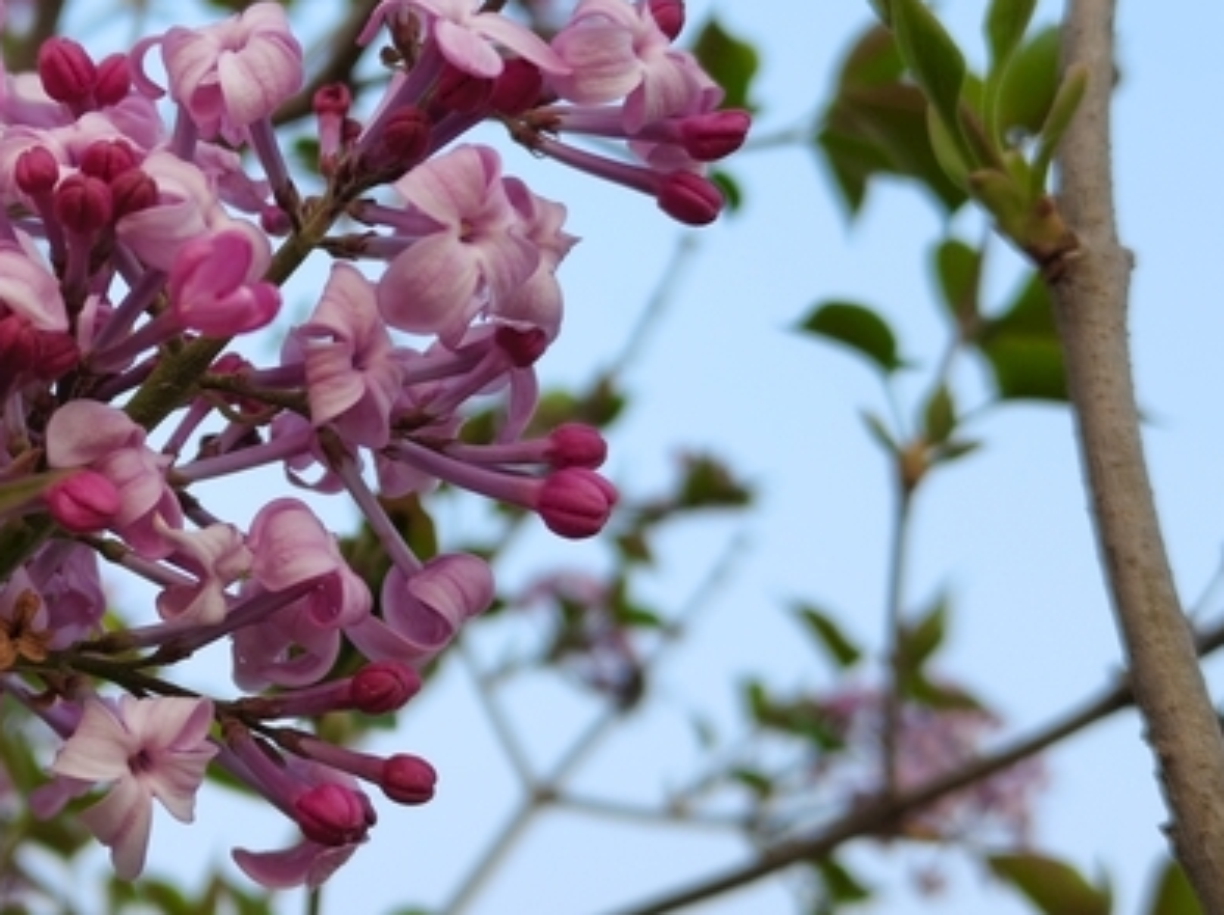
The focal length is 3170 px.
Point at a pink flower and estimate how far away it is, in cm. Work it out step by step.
Pixel: (138, 767)
Endpoints: (113, 866), (166, 695)
Apparent size = sqrt((166 - 113)**2 + (866 - 695)**2) = 179 px
Physical size ~ 1.5 cm
Depth = focal length * physical size / apparent size = 3170 * 1.5 / 179 = 26.6 cm
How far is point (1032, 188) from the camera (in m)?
0.31
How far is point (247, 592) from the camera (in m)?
0.27
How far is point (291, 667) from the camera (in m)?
0.28
